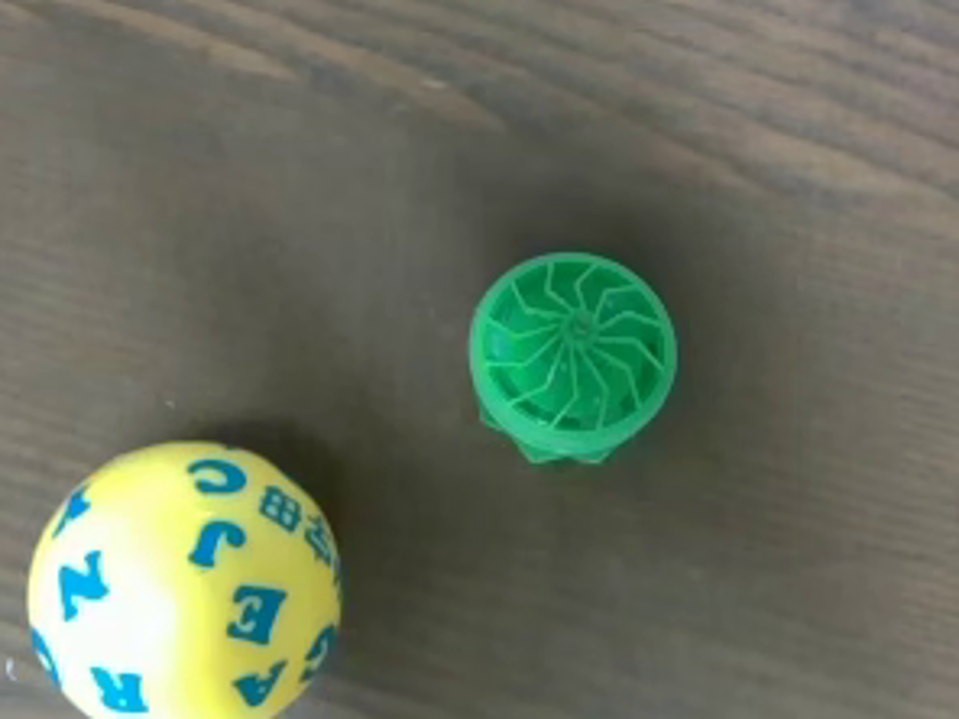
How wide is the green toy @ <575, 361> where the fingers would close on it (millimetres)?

Approximately 50 millimetres.

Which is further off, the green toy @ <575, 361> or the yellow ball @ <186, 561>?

The more distant is the green toy.

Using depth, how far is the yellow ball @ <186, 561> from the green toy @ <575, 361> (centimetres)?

The distance is about 10.6 centimetres.

